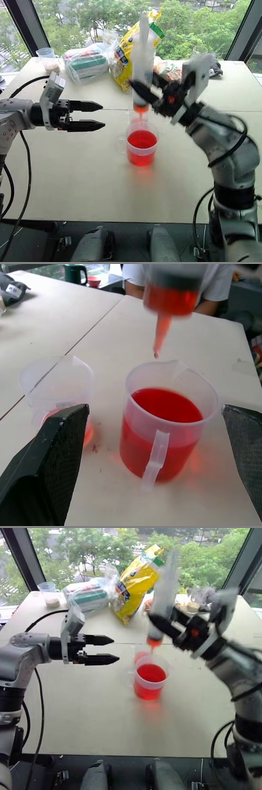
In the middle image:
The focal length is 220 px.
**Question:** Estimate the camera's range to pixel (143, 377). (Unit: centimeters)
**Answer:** 22.6 cm.

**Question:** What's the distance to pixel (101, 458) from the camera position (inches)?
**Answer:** 10.1 in.

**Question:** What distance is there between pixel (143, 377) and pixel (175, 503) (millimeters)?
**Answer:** 137 mm.

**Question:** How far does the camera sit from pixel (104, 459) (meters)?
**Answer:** 0.256 m.

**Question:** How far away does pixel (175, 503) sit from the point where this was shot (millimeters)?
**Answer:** 226 mm.

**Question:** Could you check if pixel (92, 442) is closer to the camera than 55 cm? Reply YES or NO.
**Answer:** YES.

